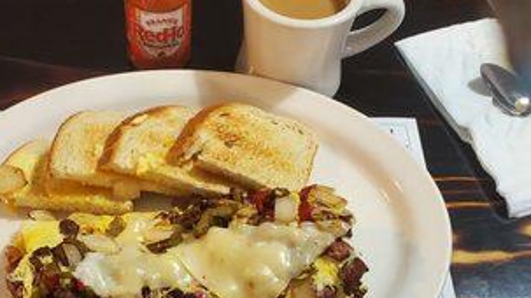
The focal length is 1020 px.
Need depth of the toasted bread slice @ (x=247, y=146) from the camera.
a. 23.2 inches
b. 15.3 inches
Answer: a.
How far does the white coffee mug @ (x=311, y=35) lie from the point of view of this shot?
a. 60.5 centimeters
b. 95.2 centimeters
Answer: a.
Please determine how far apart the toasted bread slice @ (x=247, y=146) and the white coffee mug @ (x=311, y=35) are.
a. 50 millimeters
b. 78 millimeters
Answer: b.
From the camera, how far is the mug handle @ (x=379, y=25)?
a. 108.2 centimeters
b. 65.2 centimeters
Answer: b.
